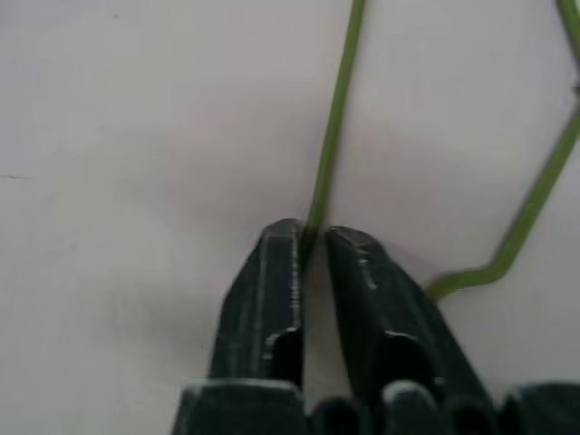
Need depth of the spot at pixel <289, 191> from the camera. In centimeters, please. About 11.2 centimeters.
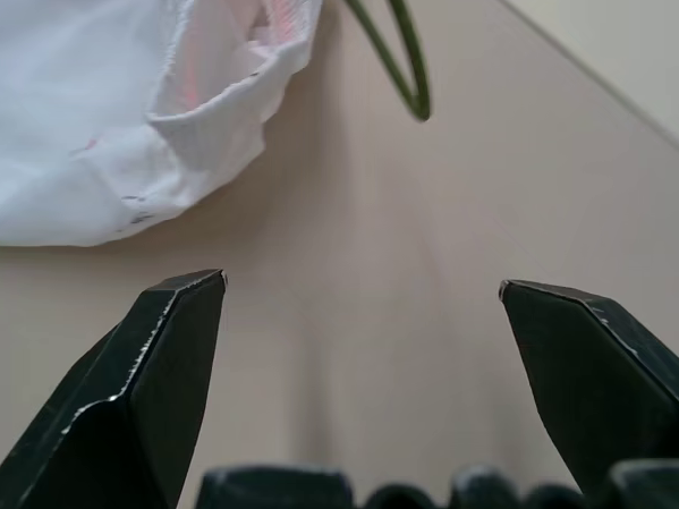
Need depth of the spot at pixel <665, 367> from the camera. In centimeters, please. About 6.1 centimeters.
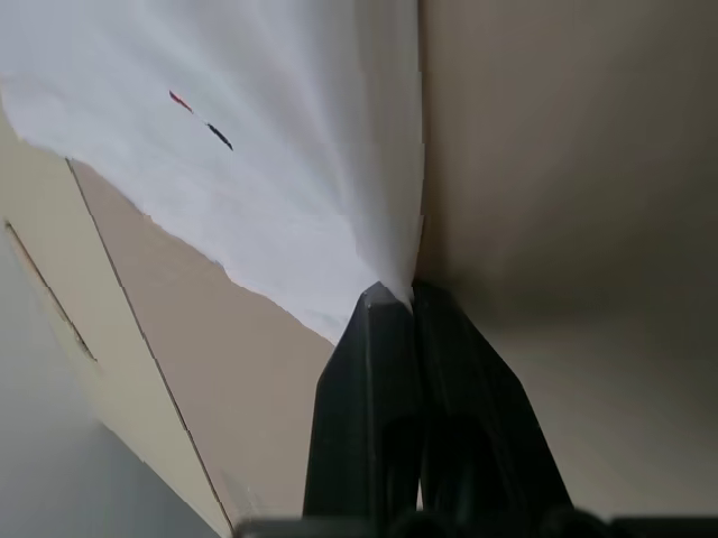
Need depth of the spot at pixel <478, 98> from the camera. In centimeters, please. About 7.3 centimeters.
